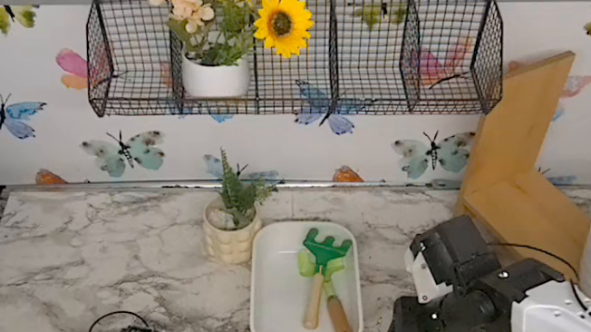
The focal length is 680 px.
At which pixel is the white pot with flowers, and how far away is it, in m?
(216, 24), 0.880 m
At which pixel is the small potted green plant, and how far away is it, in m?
(231, 220), 1.122 m
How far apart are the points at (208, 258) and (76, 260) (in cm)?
22.1
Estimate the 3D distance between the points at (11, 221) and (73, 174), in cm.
14.3
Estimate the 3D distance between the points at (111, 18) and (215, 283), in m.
0.425
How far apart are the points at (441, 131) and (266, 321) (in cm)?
46.0
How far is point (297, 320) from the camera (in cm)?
104.4
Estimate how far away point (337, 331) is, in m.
1.031
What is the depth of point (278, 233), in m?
1.078
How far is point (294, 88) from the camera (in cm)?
111.8
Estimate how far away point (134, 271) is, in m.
1.123
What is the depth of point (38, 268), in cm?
111.9
